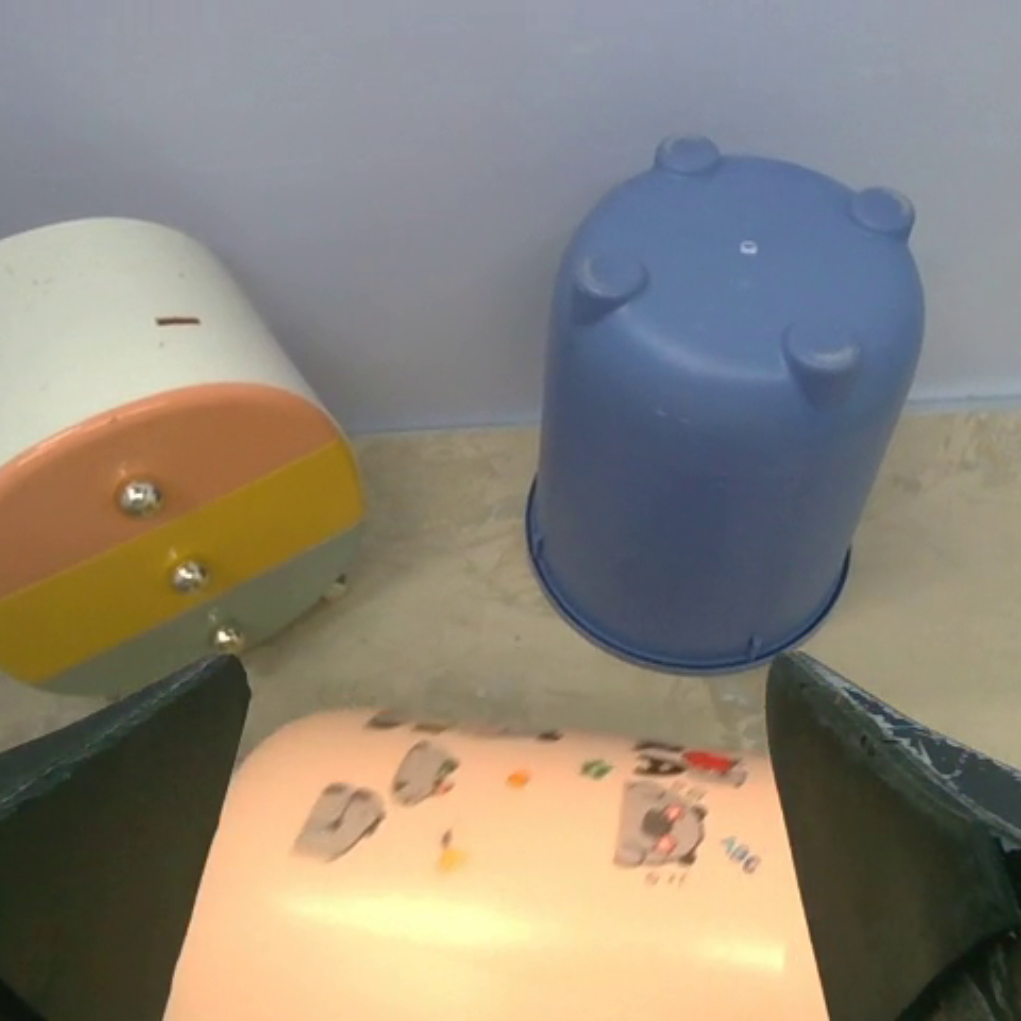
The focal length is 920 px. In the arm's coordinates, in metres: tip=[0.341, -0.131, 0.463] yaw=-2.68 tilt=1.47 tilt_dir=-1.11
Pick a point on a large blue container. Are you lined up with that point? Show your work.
Large blue container: pixel (739, 296)
Where the gripper would land if lowered straight down: (525, 935)
Error right in the image ~ 0.100 m
Error up in the image ~ 0.289 m
Image right, in the arm's axes = (cos(yaw), sin(yaw)) = (cos(-2.68), sin(-2.68)) = (-0.895, -0.445)
Image up, in the arm's axes = (-sin(yaw), cos(yaw)) = (0.445, -0.895)
Move = error right * image right + error up * image up = 0.100 * (-0.895, -0.445) + 0.289 * (0.445, -0.895) = (0.039, -0.303) m
Goal = tip + move = (0.341, -0.131) + (0.039, -0.303) = (0.380, -0.434) m
Length of the move = sqrt(0.039**2 + (-0.303)**2) = 0.305 m
Lined up (within 0.02 m)? 0.305 >= 0.02, so no
